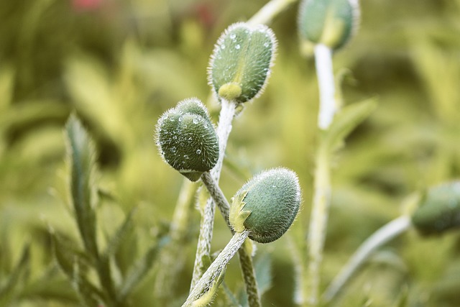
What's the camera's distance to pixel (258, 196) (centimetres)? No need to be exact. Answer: 30 centimetres
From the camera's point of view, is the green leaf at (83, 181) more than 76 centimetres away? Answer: no
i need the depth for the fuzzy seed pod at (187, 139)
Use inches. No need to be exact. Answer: 12 inches
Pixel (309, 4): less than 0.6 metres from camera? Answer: yes
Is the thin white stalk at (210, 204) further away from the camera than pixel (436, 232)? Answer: no
